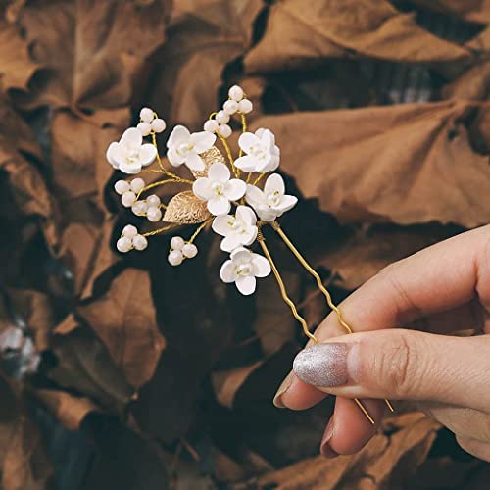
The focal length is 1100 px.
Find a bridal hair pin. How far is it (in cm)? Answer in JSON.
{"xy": [213, 197], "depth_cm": 30.8}
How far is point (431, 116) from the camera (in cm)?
43.2
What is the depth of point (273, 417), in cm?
42.8
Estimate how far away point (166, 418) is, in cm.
42.5
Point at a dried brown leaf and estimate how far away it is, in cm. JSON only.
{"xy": [127, 325], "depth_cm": 41.9}
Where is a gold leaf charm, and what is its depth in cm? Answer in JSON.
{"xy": [186, 209], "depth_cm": 31.5}
